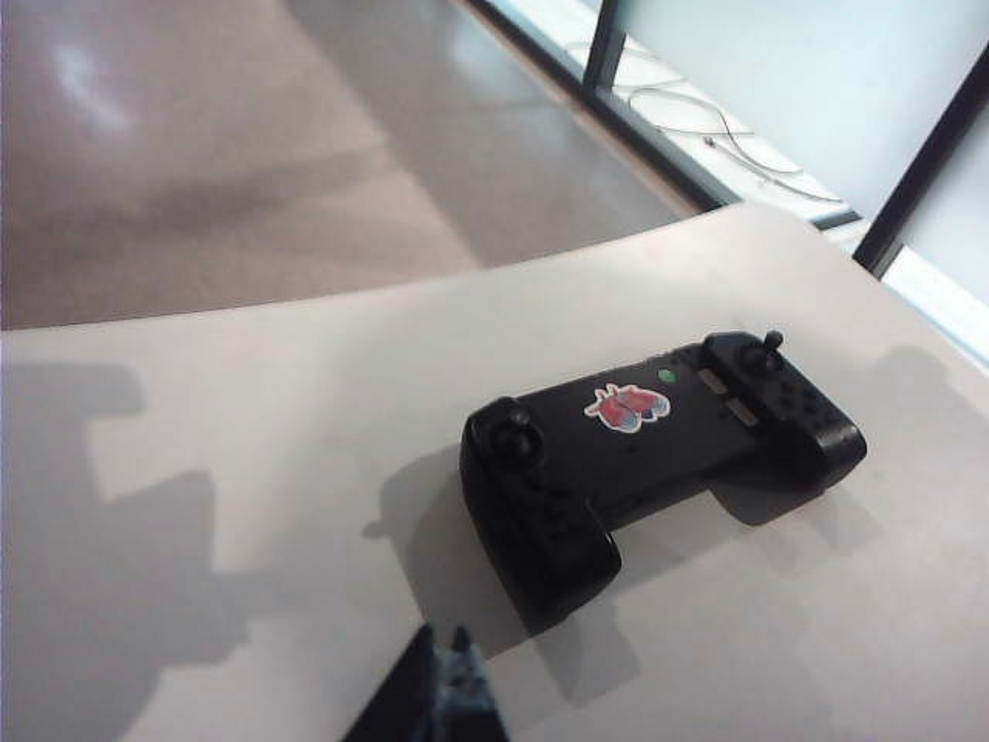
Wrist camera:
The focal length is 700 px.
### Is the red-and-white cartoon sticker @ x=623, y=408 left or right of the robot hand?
right

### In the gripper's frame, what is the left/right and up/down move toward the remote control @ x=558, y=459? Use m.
0.032 m right; 0.122 m down

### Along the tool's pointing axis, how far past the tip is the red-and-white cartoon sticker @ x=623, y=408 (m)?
0.262 m

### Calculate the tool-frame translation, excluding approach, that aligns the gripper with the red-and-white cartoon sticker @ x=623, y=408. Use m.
0.070 m right; 0.124 m down

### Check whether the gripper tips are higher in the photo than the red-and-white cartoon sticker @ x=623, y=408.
no

